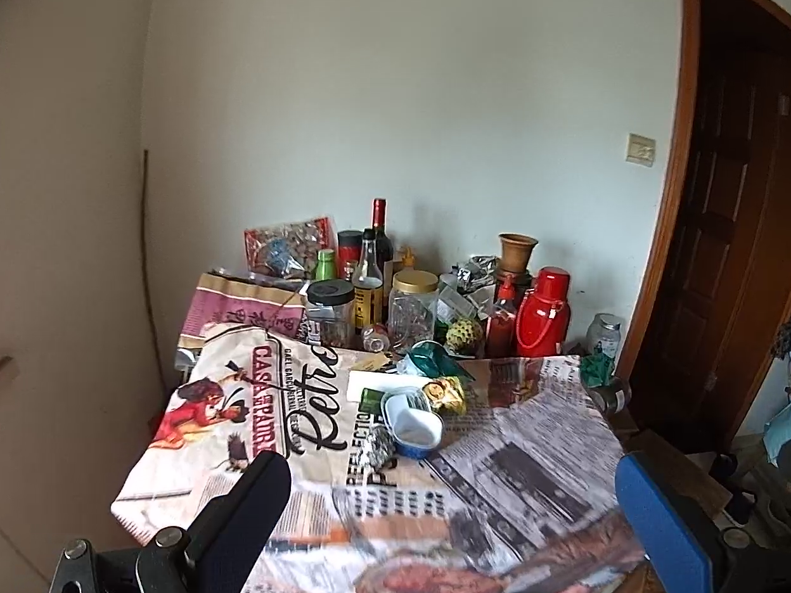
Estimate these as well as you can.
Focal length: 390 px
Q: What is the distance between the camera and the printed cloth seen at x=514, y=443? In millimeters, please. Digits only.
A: 578
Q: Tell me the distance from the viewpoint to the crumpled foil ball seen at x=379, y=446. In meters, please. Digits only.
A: 0.484
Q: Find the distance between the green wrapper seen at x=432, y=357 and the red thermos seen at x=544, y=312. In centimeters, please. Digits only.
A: 25.1
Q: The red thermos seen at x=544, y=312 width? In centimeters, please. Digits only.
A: 10.5
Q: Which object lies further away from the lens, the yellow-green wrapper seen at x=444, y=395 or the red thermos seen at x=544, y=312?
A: red thermos
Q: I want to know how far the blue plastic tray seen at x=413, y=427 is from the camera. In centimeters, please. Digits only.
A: 55.5
